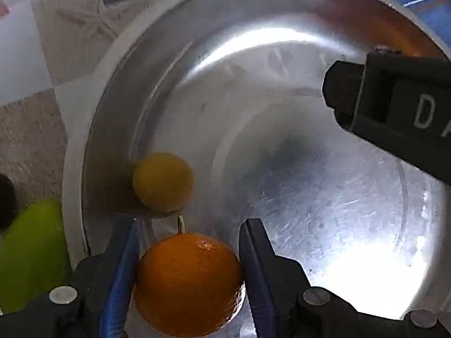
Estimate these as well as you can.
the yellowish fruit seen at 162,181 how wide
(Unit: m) 0.026
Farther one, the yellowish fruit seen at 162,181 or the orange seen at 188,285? yellowish fruit
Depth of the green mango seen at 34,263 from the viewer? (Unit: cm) 11.8
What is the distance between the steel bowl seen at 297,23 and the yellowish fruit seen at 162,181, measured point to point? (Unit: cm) 11.9
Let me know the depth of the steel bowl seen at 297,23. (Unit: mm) 194
